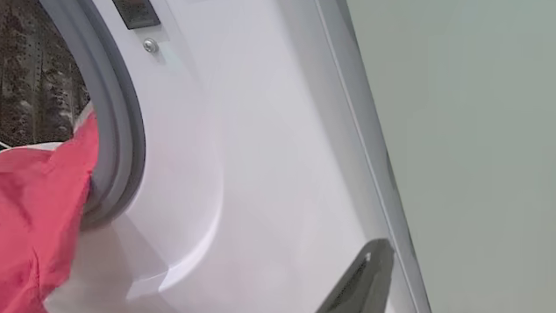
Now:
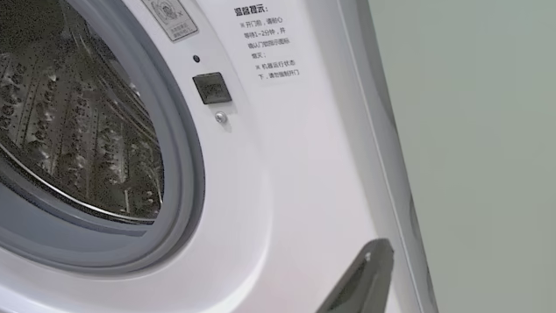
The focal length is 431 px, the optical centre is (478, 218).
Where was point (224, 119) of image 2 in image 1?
[154, 48]
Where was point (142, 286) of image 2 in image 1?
[91, 245]
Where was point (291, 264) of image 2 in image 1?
[251, 220]
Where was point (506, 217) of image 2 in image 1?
[495, 167]
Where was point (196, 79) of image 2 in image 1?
out of view
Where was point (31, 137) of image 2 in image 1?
out of view
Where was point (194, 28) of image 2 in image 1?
out of view
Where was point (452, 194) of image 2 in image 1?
[433, 139]
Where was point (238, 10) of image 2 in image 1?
out of view
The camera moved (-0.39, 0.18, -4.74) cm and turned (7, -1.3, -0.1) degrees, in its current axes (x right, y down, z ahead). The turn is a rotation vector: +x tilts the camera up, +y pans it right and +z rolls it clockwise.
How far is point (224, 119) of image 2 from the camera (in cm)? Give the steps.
Match in image 1: (154, 48)
Lens distortion: too large to triangulate
Estimated depth ≈ 34.1 cm
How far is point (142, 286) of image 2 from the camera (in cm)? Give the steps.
Match in image 1: (91, 245)
Lens distortion: too large to triangulate
Estimated depth ≈ 45.6 cm
